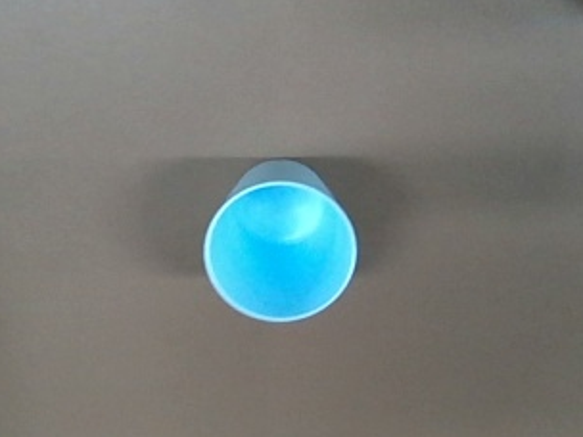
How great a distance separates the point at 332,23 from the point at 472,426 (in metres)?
0.29

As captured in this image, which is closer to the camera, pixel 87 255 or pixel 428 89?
pixel 428 89

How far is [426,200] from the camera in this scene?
46.0 centimetres

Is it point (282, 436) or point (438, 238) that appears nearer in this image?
point (438, 238)

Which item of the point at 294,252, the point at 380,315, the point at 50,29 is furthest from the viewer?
the point at 380,315

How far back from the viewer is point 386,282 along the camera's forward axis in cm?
47.8

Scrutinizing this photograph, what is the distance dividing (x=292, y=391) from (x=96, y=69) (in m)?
0.24

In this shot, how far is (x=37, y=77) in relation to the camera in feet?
1.41

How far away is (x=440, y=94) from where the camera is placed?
1.438 feet

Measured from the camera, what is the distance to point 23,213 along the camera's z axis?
1.499ft

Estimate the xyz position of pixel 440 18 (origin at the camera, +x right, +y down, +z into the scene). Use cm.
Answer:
(8.4, -11.4, 42.3)

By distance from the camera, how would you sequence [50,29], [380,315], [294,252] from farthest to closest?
[380,315]
[294,252]
[50,29]

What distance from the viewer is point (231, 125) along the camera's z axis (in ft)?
1.45

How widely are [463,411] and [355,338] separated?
9.3 cm

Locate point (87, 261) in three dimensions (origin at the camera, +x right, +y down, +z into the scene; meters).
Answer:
(-0.130, 0.027, 0.469)

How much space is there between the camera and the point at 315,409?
1.670 feet

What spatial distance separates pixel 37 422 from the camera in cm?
50.8

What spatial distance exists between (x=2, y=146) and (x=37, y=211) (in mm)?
45

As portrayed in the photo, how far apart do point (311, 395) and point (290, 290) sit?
0.12 m

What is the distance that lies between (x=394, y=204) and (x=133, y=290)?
0.572 ft

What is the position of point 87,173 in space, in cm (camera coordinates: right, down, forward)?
(-12.5, -2.8, 44.9)

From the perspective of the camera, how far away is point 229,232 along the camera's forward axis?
1.406 ft
